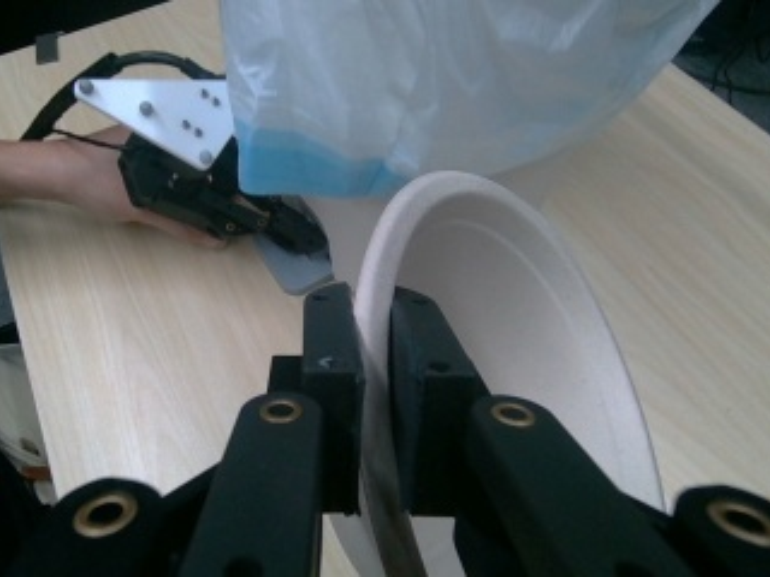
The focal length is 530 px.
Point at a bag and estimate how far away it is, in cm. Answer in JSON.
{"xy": [393, 90], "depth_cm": 19.3}
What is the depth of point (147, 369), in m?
0.35
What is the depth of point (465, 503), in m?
0.07
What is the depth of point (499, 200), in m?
0.17
